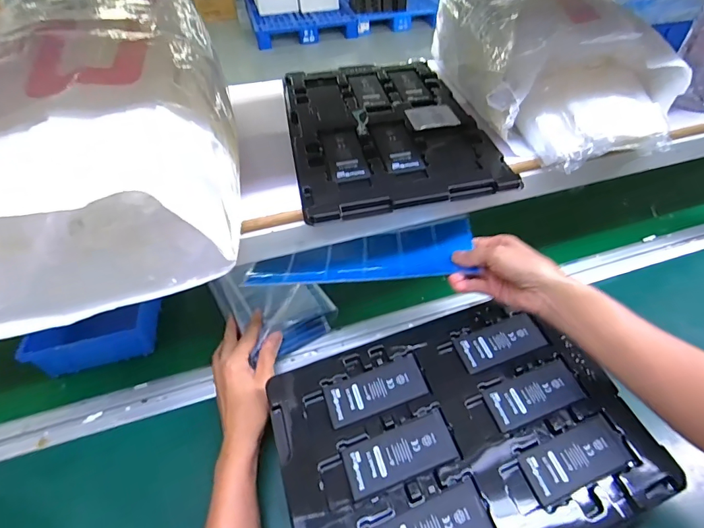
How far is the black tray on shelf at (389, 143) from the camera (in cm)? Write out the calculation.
Edge pixels: (301, 211), (519, 176)
Real span ≈ 28.7 cm
Span in the image = √((519 - 301)² + (211 - 176)²) = 221 px
Focal length ≈ 410 px
Depth = focal length × real span / span in the image = 410 × 28.7 / 221 = 53.2 cm
